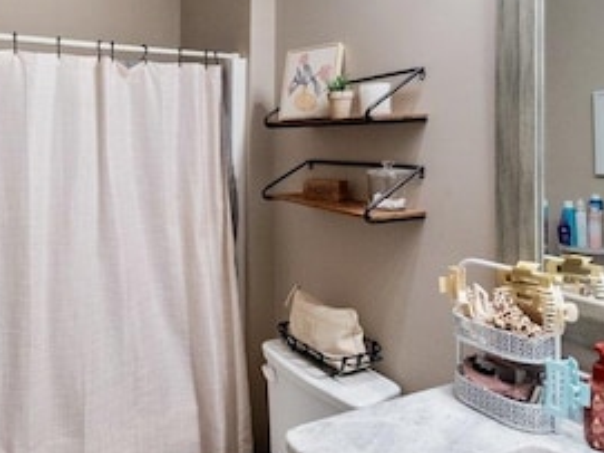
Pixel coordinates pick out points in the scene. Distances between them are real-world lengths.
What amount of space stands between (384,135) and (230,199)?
0.67 m

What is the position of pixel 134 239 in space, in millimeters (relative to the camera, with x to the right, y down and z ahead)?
(-595, 39, 1740)

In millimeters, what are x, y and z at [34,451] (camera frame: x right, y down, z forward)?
(-863, 704, 1614)

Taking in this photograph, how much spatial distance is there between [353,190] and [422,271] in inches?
12.6

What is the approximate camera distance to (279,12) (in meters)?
1.84

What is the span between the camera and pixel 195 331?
1.89 metres

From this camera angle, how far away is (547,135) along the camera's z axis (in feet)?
3.67

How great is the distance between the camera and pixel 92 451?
5.59 feet

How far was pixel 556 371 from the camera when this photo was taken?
104 centimetres

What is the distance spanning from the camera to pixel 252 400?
2089 millimetres

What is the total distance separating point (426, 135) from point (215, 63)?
3.19ft

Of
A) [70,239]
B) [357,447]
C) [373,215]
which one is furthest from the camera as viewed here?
[70,239]

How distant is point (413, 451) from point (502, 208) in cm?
53

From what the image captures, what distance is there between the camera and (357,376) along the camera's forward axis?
1510mm

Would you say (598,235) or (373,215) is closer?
(598,235)

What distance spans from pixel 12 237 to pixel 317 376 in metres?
1.02

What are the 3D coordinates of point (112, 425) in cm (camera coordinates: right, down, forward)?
(-65, 65, 174)

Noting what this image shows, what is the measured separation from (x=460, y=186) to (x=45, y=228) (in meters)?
1.22

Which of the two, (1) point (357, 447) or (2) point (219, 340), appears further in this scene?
(2) point (219, 340)

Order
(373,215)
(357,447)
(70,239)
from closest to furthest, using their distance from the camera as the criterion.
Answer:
1. (357,447)
2. (373,215)
3. (70,239)

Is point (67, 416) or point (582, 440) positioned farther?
point (67, 416)

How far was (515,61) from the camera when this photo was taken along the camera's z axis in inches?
44.3

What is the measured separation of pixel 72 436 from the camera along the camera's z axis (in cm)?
167
